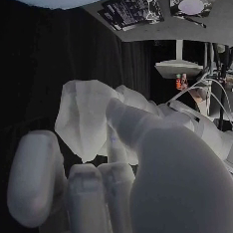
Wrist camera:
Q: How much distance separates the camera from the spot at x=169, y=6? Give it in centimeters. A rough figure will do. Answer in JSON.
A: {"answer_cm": 38}
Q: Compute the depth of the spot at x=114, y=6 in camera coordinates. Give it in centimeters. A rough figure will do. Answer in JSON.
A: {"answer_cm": 41}
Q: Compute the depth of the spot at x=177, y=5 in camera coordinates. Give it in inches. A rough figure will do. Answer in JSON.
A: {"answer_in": 15}
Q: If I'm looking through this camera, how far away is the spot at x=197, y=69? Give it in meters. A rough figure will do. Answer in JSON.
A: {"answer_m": 1.45}
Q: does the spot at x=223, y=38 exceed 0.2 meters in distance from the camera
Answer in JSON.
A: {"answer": true}
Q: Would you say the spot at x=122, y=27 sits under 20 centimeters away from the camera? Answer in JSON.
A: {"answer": false}
